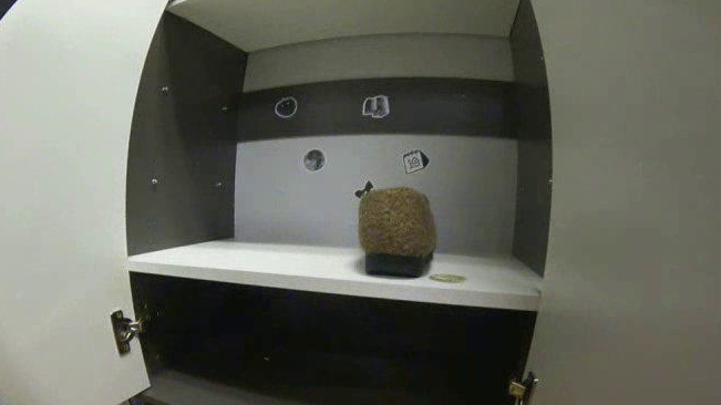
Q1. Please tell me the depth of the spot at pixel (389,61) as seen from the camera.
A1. Looks like 581 mm.

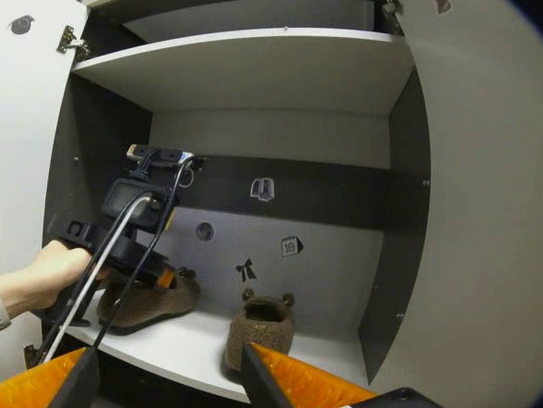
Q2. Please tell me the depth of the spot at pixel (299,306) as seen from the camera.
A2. Looks like 510 mm.

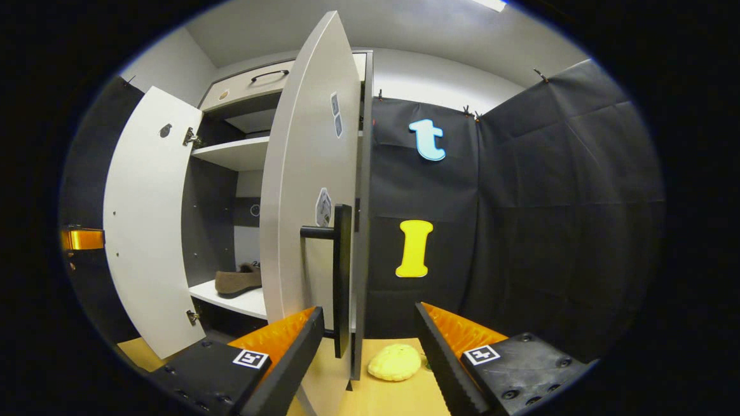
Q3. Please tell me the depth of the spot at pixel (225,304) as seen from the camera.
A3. Looks like 353 mm.

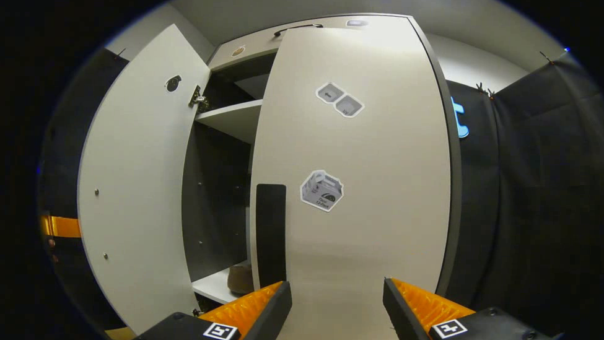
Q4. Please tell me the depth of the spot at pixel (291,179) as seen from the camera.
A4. Looks like 245 mm.

